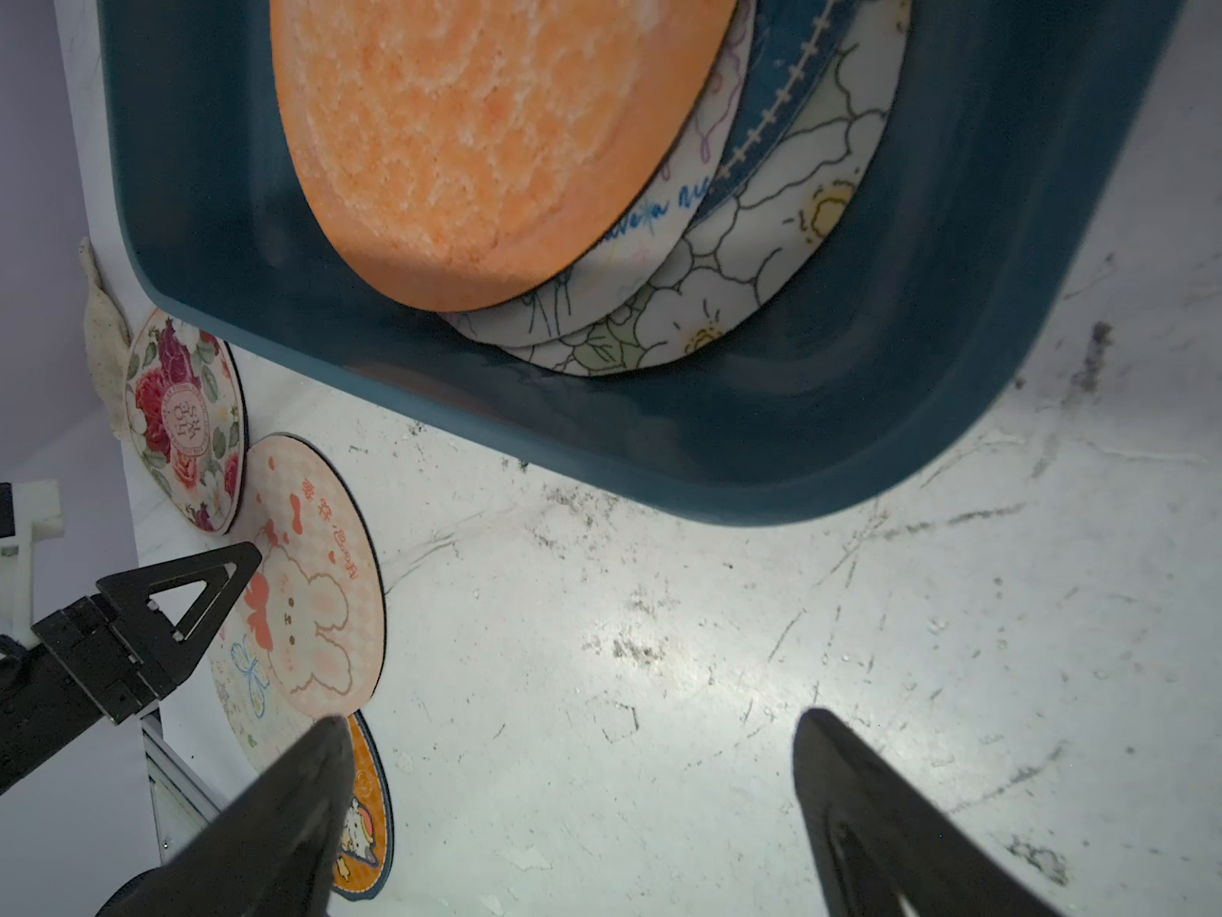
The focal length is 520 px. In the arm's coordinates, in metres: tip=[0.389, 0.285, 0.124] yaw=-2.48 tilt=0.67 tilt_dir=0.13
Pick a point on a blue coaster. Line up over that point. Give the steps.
Blue coaster: at (799, 62)
Where the gripper would land: (741, 568)
Error right in the picture ≈ 0.014 m
Error up in the picture ≈ 0.140 m
Picture right, in the arm's axes = (cos(yaw), sin(yaw)) = (cos(-2.48), sin(-2.48)) = (-0.789, -0.614)
Picture up, in the arm's axes = (-sin(yaw), cos(yaw)) = (0.614, -0.789)
Move = error right × picture right + error up × picture up = 0.014 × (-0.789, -0.614) + 0.140 × (0.614, -0.789) = (0.075, -0.119) m
Target = tip + move = (0.389, 0.285) + (0.075, -0.119) = (0.464, 0.166) m
Distance to move = √(0.075² + (-0.119)²) = 0.141 m
Lined up before moving (within 0.02 m)? 0.141 ≥ 0.02, so no
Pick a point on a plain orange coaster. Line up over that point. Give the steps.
Plain orange coaster: at (483, 125)
Where the gripper would land: (741, 568)
Error right in the picture ≈ -0.080 m
Error up in the picture ≈ 0.140 m
Picture right, in the arm's axes = (cos(yaw), sin(yaw)) = (cos(-2.48), sin(-2.48)) = (-0.789, -0.614)
Picture up, in the arm's axes = (-sin(yaw), cos(yaw)) = (0.614, -0.789)
Move = error right × picture right + error up × picture up = -0.080 × (-0.789, -0.614) + 0.140 × (0.614, -0.789) = (0.149, -0.061) m
Target = tip + move = (0.389, 0.285) + (0.149, -0.061) = (0.538, 0.224) m
Distance to move = √(0.149² + (-0.061)²) = 0.161 m
Lined up before moving (within 0.02 m)? 0.161 ≥ 0.02, so no
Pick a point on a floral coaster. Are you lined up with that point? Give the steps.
Floral coaster: at (182, 387)
Where the gripper would land: (741, 568)
Error right in the picture ≈ -0.423 m
Error up in the picture ≈ 0.052 m
Picture right, in the arm's axes = (cos(yaw), sin(yaw)) = (cos(-2.48), sin(-2.48)) = (-0.789, -0.614)
Picture up, in the arm's axes = (-sin(yaw), cos(yaw)) = (0.614, -0.789)
Move = error right × picture right + error up × picture up = -0.423 × (-0.789, -0.614) + 0.052 × (0.614, -0.789) = (0.366, 0.219) m
Target = tip + move = (0.389, 0.285) + (0.366, 0.219) = (0.755, 0.504) m
Distance to move = √(0.366² + 0.219²) = 0.427 m
Lined up (within 0.02 m)? 0.427 ≥ 0.02, so no
